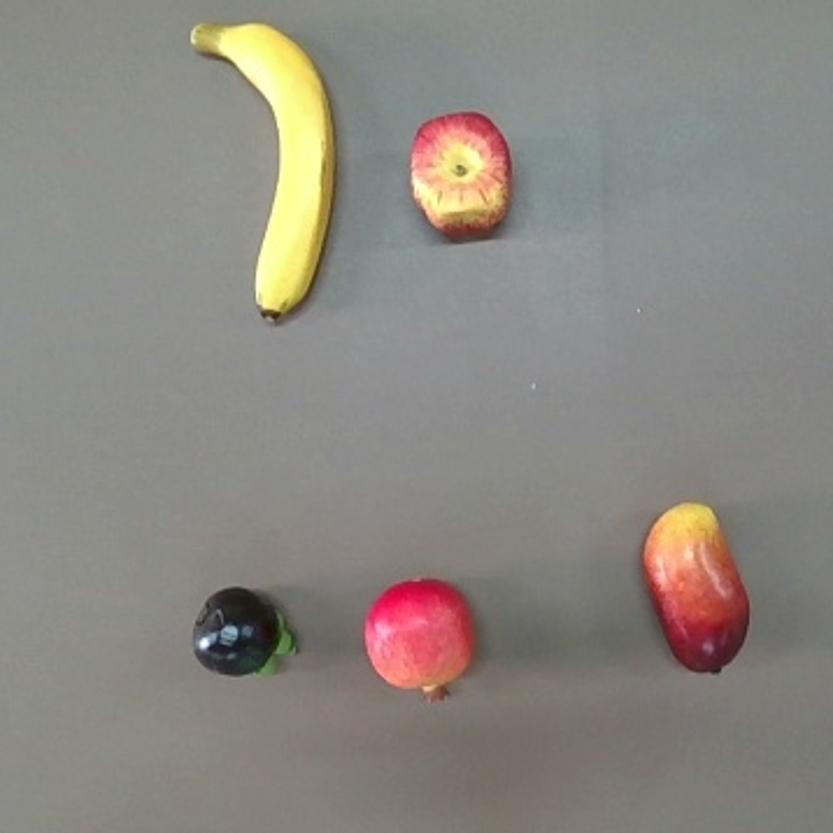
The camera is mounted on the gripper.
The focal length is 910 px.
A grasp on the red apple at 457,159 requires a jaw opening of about 60 millimetres.
